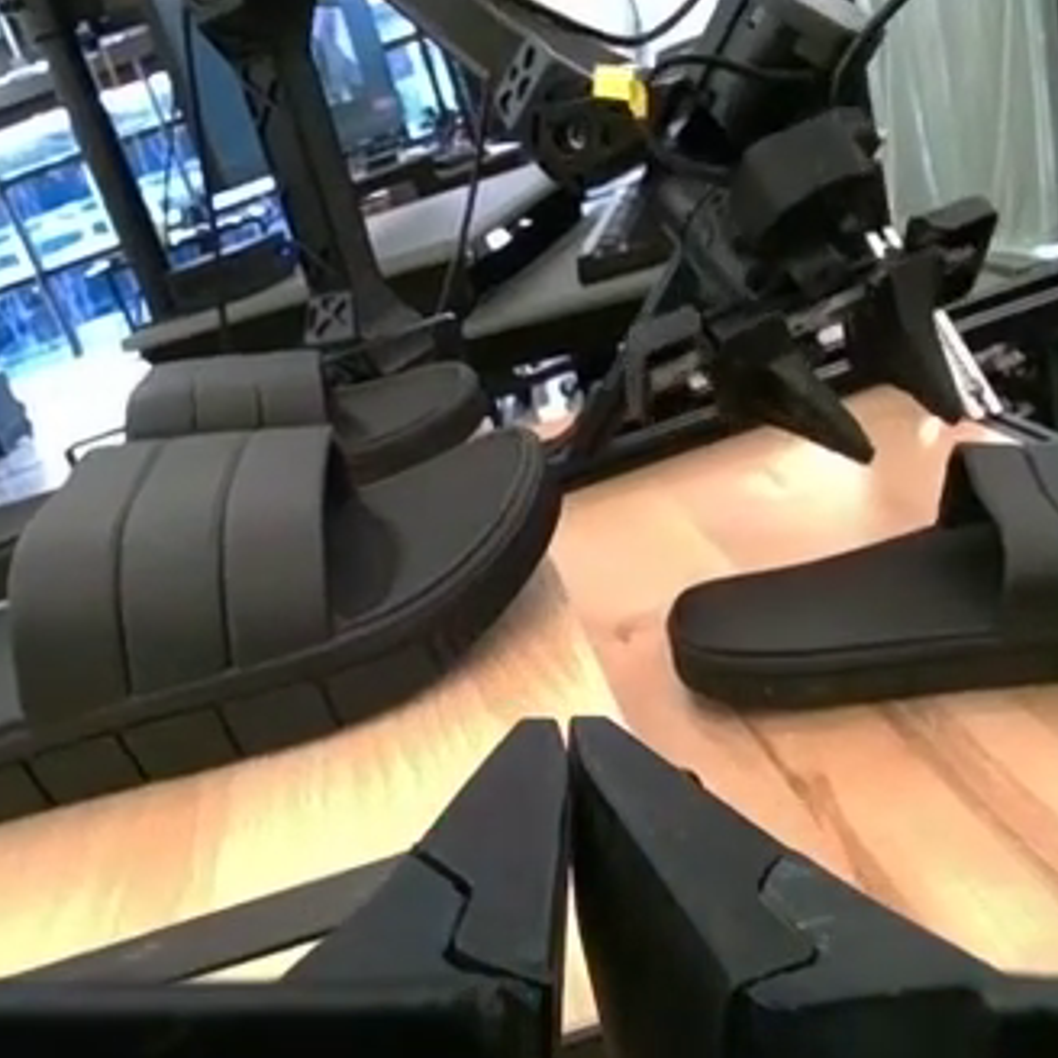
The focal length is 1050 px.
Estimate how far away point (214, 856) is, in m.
0.220
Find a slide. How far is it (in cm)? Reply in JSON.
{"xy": [249, 595], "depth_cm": 23.2}
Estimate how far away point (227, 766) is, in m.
0.250
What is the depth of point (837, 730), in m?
0.422
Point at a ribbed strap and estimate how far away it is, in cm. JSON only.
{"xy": [172, 546], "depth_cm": 23.6}
